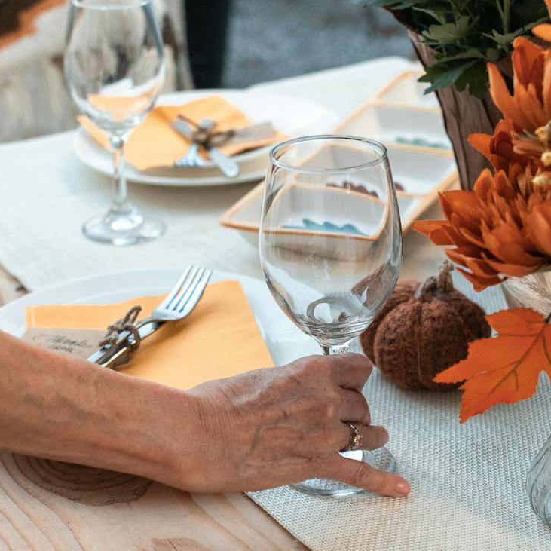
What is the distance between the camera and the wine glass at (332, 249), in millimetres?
1019 millimetres
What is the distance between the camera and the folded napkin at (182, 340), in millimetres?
1185 millimetres
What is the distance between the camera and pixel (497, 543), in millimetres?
1006 millimetres
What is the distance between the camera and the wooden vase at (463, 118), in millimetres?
1214 millimetres
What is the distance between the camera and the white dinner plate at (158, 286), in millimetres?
1246 millimetres
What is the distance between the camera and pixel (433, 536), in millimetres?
1013 millimetres
